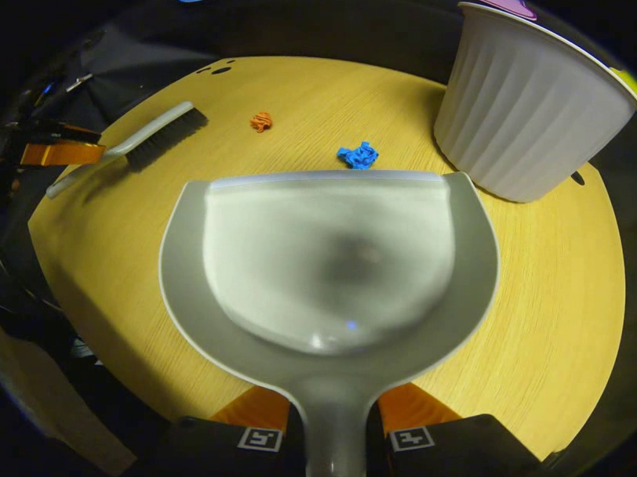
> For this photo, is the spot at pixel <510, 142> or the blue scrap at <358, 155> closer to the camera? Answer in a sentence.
The spot at pixel <510, 142> is closest.
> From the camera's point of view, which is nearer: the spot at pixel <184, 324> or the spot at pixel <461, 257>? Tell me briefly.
the spot at pixel <184, 324>
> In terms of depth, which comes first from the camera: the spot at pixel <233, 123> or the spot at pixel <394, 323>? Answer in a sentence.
That would be the spot at pixel <394, 323>.
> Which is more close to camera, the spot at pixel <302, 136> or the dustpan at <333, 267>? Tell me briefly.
The dustpan at <333, 267>, I think.
